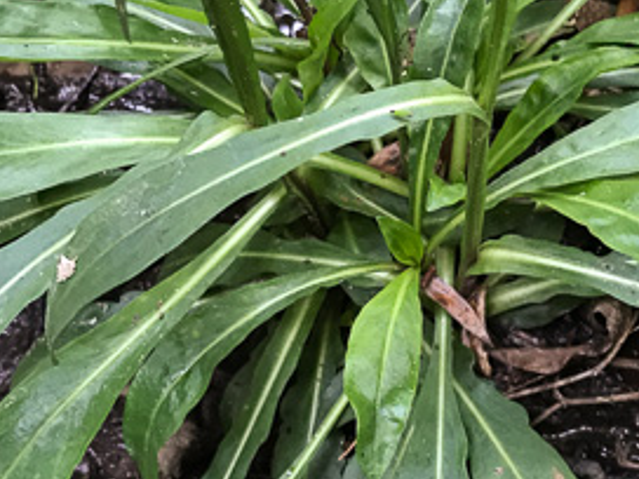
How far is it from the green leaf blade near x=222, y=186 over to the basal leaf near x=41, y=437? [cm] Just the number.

12.3

